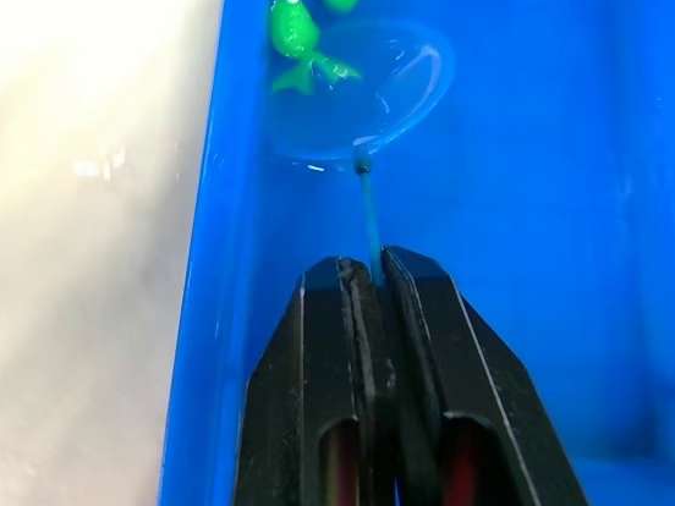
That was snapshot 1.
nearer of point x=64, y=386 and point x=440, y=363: point x=440, y=363
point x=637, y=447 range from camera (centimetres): 17.5
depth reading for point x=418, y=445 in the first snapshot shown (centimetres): 6.1
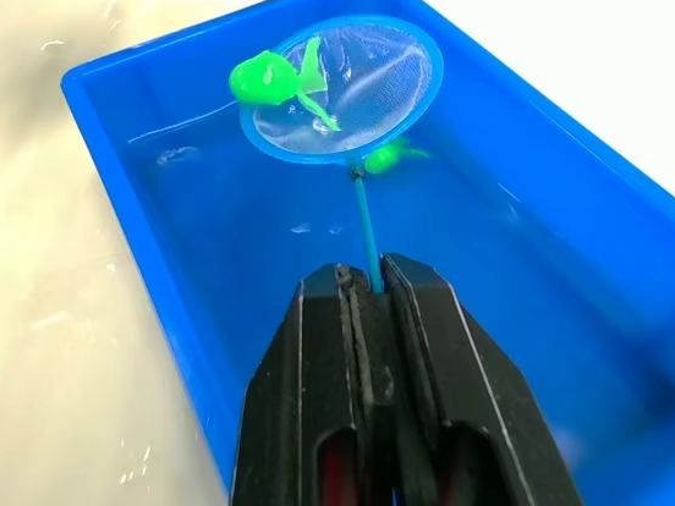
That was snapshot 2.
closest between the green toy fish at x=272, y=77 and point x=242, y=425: point x=242, y=425
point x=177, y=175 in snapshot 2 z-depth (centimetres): 28.3
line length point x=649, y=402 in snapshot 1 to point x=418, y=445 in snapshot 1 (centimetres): 16.1
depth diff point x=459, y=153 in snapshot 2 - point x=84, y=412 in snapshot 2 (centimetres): 4.3
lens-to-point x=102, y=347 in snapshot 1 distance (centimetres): 16.9
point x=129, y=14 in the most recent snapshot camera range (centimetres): 42.5
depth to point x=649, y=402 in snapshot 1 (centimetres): 17.8
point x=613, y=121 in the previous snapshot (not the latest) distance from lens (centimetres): 20.2
